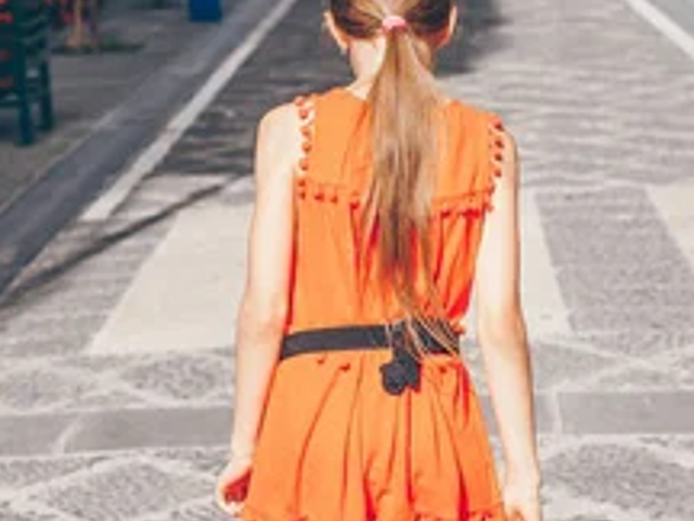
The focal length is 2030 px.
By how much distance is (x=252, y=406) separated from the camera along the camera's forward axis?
2.85 m

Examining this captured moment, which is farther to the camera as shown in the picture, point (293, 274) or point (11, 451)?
point (11, 451)

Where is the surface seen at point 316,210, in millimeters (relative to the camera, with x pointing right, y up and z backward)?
(-42, 67, -2764)

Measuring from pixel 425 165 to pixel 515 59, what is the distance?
41.7 ft

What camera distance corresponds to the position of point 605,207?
9139mm

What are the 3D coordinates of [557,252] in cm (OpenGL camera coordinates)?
(84, 3, -819)

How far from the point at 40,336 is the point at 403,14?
4.65m

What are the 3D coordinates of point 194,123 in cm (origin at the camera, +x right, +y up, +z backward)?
(-95, 85, -1265)

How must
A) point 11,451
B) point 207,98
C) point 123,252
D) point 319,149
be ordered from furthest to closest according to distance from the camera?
1. point 207,98
2. point 123,252
3. point 11,451
4. point 319,149

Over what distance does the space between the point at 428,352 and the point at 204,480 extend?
8.83ft

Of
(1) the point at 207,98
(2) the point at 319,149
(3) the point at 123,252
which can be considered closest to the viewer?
(2) the point at 319,149

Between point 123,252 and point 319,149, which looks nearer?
point 319,149

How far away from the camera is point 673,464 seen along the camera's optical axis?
214 inches

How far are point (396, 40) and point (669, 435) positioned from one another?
3231 millimetres

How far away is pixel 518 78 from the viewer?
553 inches

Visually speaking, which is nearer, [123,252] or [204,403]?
[204,403]

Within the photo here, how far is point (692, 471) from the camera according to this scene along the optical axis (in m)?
5.38

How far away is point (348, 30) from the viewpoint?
275 centimetres

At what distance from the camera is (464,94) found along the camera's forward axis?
13416 mm

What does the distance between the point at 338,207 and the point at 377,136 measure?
0.45 feet

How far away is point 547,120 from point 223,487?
30.2 feet

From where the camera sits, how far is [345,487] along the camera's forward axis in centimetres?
277

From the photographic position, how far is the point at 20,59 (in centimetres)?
1166
